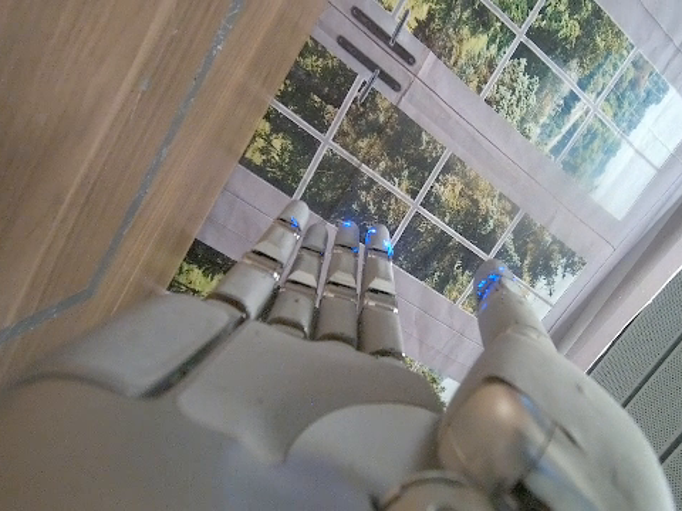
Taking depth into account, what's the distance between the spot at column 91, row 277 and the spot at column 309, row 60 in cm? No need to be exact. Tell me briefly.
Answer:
It's about 42 cm.
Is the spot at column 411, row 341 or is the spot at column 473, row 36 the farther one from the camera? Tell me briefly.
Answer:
That would be the spot at column 411, row 341.
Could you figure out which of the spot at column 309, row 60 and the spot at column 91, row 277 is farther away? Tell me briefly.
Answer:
The more distant is the spot at column 309, row 60.
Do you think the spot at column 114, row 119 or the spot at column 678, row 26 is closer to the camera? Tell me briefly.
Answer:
The closer one is the spot at column 114, row 119.
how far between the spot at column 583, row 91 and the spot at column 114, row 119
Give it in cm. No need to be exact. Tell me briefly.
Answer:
That's roughly 71 cm.
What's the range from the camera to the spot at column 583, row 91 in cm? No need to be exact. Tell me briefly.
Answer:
Roughly 55 cm.
